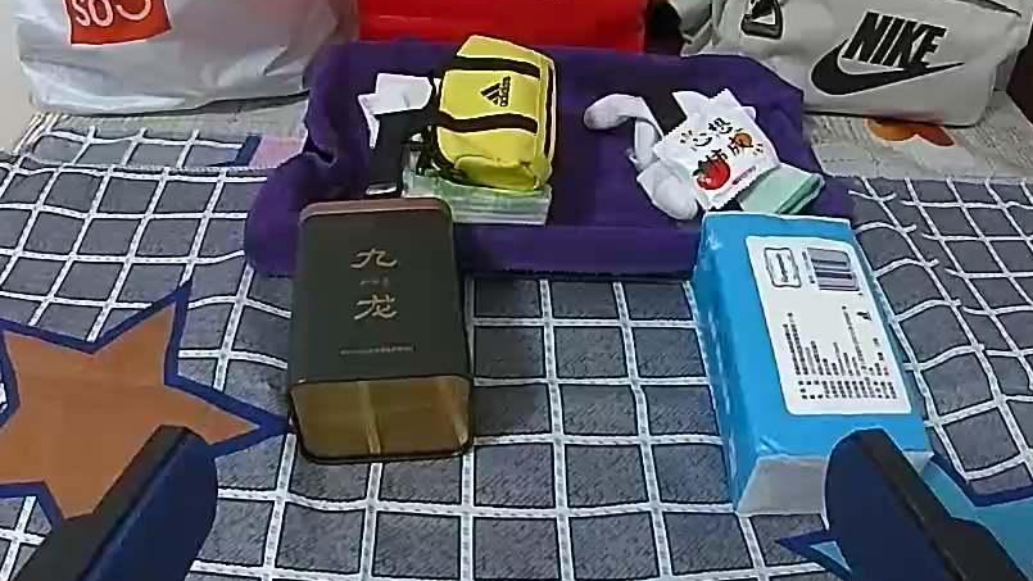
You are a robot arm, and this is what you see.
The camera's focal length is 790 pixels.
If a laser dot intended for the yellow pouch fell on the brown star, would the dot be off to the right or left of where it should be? left
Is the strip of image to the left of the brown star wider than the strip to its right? no
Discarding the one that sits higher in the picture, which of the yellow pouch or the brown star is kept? the brown star
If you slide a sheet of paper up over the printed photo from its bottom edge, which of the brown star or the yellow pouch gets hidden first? the brown star
